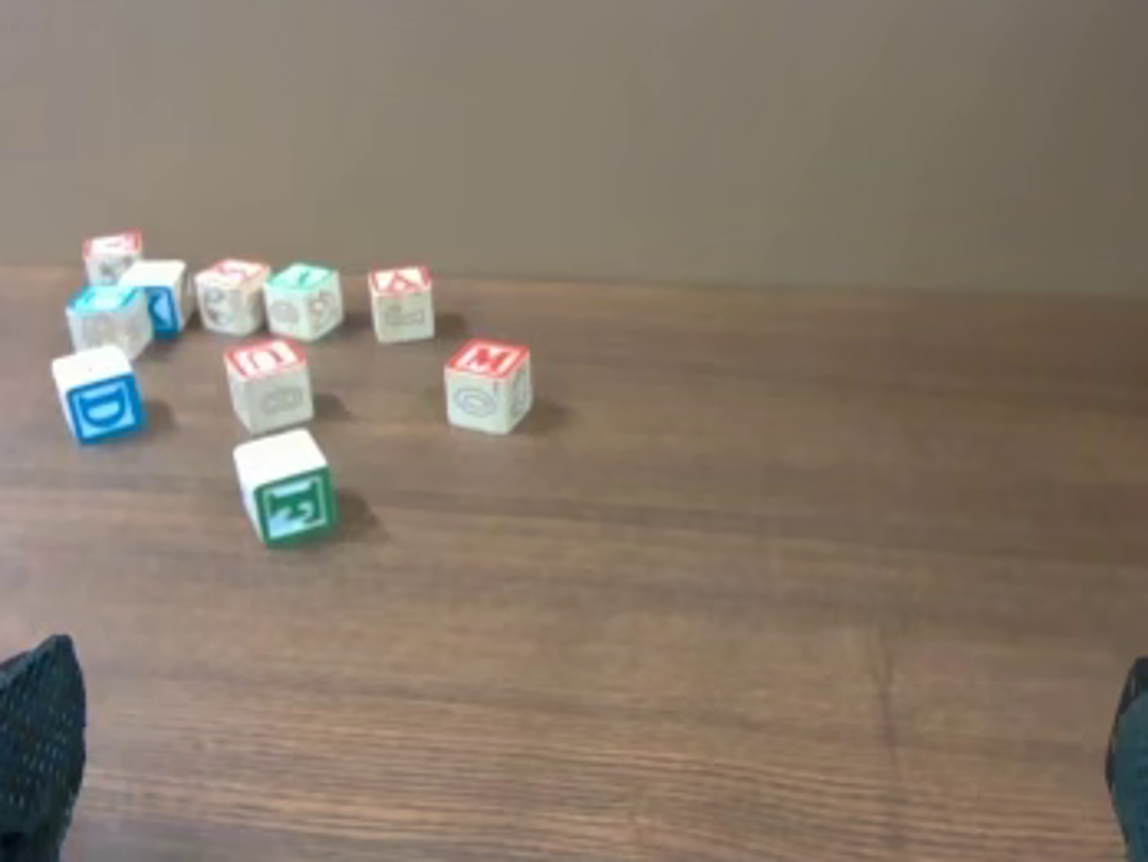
Operator: Tell me the width of the arch-letter cube near x=488, y=370 in the real world. Report lengths in cm. Answer in a sentence.
Robot: That'd be about 3.9 centimeters.
